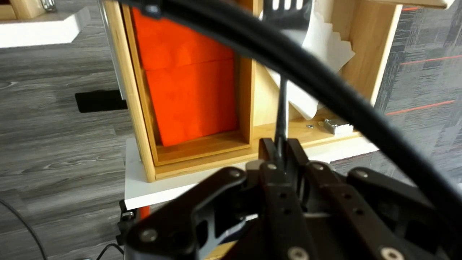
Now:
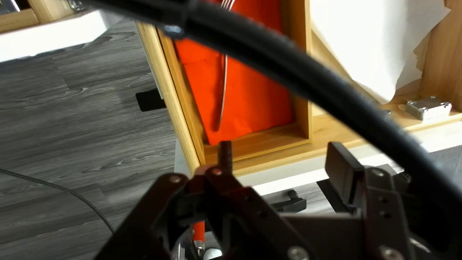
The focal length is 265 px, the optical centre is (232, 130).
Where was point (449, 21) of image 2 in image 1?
[354, 62]
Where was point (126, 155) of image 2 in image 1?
[56, 158]
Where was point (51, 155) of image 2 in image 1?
out of view
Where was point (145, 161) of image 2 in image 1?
[77, 166]
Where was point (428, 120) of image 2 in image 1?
[338, 134]
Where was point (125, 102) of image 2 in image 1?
[61, 101]
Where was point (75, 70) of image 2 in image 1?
[4, 61]
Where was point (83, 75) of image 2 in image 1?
[13, 67]
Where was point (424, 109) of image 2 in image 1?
[336, 126]
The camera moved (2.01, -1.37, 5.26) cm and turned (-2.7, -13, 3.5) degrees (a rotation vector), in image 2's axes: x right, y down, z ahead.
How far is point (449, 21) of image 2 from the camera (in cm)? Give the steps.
Same point in image 1: (354, 62)
Lens distortion: small
With the camera's turn undone = (354, 62) rotated by (2.7, 13, -3.5) degrees = (434, 27)
Shift in x = 434 - 449 = -15 px
Pixels from centre = 434 - 232 = 202 px
Depth = (focal length * move right - pixels from centre * move ahead) / shift = (265 * 2.01 - 202 * 5.26) / (-15) = (532.65 - 1062.52) / (-15) = -529.87 / (-15) = 35.3 cm
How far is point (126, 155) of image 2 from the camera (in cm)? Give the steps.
Same point in image 1: (56, 158)
Lens distortion: small
With the camera's turn undone = (56, 158) rotated by (2.7, 13, -3.5) degrees = (134, 151)
Shift in x = 134 - 126 = 8 px, too small to triangulate
Depth ≈ 125.0 cm
